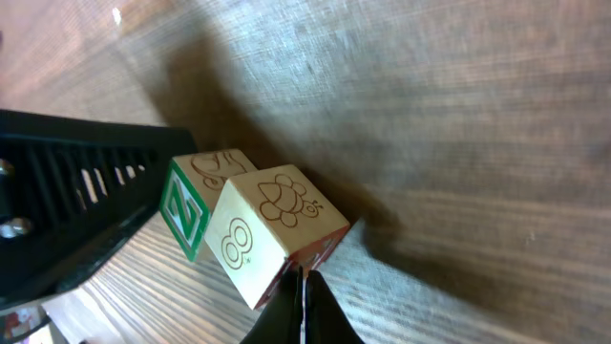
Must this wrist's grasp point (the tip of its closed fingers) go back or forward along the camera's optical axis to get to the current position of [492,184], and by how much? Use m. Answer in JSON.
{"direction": "back", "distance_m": 0.020}

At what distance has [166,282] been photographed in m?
0.21

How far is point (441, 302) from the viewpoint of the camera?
0.09m

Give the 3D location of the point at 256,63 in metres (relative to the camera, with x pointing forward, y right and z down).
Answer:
(0.116, -0.017, -0.040)

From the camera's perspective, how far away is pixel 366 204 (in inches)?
3.86

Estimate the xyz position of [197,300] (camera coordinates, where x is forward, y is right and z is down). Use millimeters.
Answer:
(187, -64, 78)

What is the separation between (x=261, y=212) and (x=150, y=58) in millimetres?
126

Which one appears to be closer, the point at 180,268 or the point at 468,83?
the point at 468,83

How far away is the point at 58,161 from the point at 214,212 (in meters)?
0.06

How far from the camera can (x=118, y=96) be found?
0.20 meters

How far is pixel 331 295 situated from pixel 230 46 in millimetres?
100

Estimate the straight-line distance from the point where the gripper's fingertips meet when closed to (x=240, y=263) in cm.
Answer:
2.0

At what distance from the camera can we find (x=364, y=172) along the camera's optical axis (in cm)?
9.6

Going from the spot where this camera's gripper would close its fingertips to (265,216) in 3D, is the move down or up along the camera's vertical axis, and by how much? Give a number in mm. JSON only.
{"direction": "up", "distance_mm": 22}

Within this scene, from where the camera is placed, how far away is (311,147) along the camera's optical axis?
10.7cm

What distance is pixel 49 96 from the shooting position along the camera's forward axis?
0.30m

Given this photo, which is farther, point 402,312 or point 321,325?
point 402,312

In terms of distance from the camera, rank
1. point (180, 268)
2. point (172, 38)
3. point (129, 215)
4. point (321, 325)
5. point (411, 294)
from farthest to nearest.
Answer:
point (180, 268) > point (172, 38) > point (129, 215) > point (411, 294) > point (321, 325)

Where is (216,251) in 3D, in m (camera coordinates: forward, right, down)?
(0.104, -0.029, 0.027)

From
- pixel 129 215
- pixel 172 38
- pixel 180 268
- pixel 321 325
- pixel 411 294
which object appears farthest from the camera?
pixel 180 268

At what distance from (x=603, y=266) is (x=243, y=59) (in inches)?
4.73

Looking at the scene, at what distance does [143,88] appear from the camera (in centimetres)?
17.6

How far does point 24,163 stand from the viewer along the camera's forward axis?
0.351ft

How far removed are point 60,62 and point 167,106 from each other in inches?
6.91

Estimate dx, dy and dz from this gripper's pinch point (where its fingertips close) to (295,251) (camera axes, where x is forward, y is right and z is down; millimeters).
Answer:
(-12, -2, -13)

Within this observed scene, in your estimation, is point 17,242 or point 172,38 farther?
point 172,38

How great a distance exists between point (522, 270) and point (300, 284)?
2.17 inches
